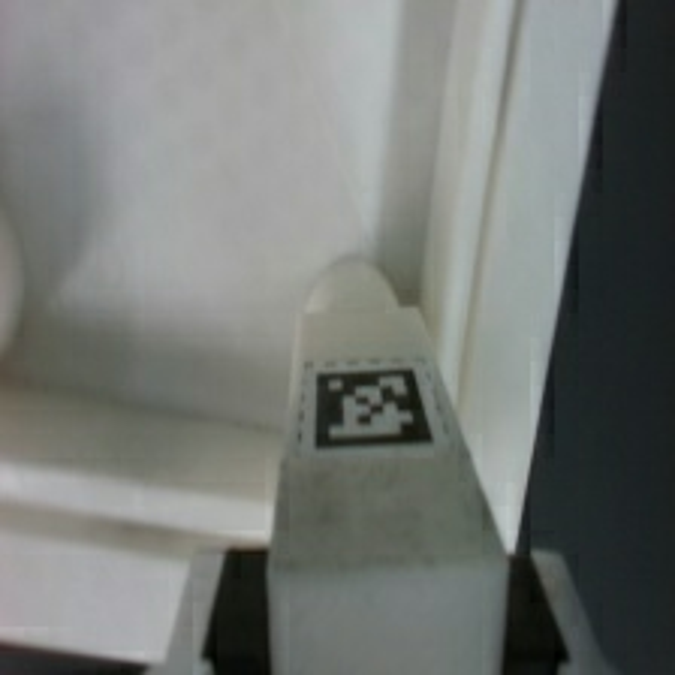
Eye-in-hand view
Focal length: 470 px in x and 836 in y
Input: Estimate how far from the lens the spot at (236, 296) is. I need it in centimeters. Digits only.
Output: 14.5
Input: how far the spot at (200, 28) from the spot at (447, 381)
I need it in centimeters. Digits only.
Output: 8.6
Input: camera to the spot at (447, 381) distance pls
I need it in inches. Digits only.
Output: 4.8
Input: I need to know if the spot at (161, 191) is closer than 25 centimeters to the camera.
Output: yes
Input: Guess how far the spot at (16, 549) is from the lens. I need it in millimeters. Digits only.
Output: 132
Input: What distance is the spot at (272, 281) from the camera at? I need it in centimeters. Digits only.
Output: 14.4
